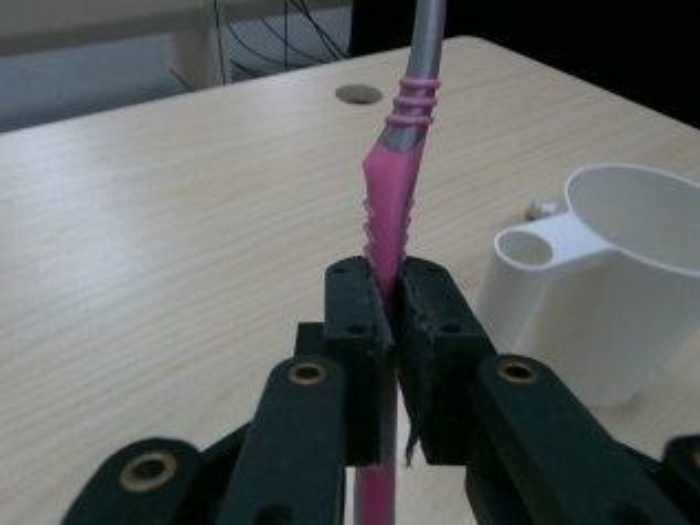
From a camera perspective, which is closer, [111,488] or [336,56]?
[111,488]

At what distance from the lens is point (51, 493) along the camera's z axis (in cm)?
19.3

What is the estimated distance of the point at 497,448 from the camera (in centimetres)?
6.4

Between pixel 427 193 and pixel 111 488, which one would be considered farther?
pixel 427 193

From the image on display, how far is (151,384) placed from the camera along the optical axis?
0.233 m

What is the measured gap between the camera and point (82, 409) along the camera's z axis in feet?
0.726

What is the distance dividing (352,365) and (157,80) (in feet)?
7.645

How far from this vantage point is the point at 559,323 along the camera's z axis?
0.210 meters

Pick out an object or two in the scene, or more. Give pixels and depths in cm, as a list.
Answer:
- toothbrush handle [385,219]: 9.6 cm
- cup [637,272]: 17.5 cm

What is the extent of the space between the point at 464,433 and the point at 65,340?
23.9 cm

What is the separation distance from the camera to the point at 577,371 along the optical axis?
221mm

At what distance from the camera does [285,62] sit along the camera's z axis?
199.2 centimetres

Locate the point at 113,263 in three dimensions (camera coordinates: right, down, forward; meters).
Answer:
(-0.146, 0.001, 0.293)

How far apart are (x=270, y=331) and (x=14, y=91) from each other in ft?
7.443

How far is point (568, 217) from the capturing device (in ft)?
0.621

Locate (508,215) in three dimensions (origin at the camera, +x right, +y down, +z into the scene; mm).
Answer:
(118, -35, 357)

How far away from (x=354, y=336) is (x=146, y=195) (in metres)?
0.315
